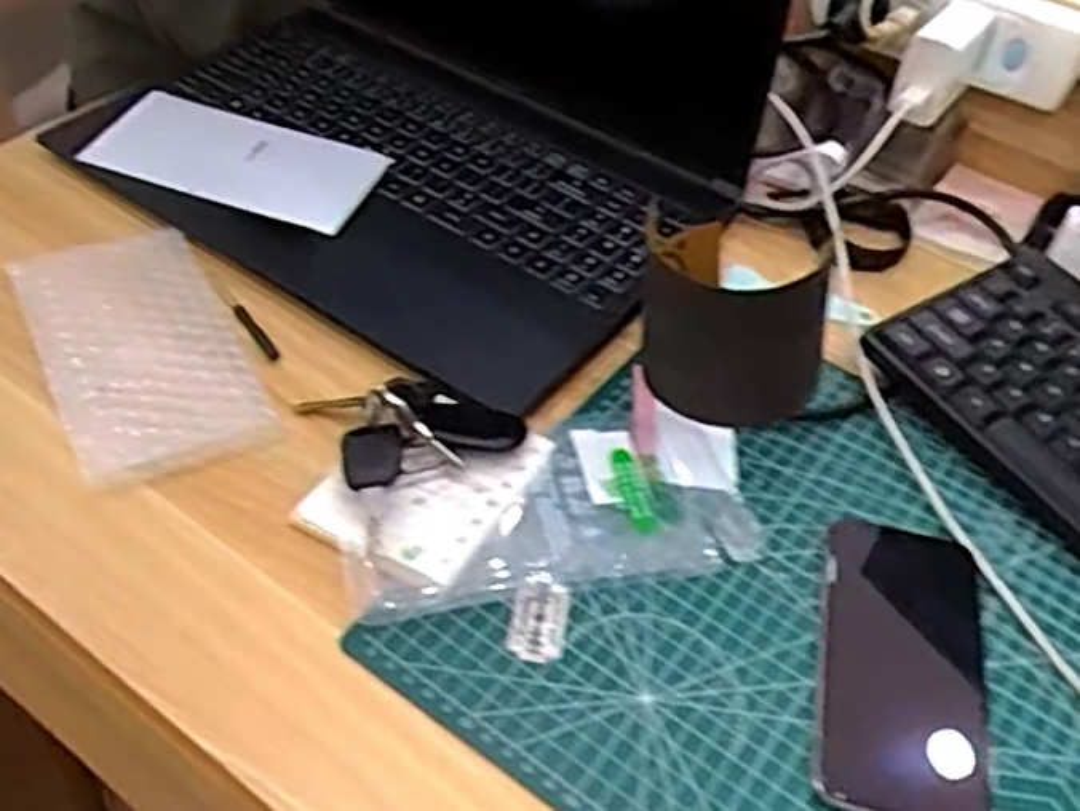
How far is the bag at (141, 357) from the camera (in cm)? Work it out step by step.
Edge pixels: (99, 242), (177, 468)
True size: about 12.2 cm
Apparent size = sqrt((177 - 99)^2 + (468 - 242)^2) = 239 px
Focal length: about 1070 px
Depth = focal length * true size / apparent size = 1070 * 12.2 / 239 = 54.6 cm
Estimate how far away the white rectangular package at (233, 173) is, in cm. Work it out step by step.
Edge pixels: (111, 123), (367, 197)
True size: about 16.0 cm
Apparent size = sqrt((367 - 111)^2 + (197 - 123)^2) = 266 px
Depth = focal length * true size / apparent size = 1070 * 16.0 / 266 = 64.4 cm
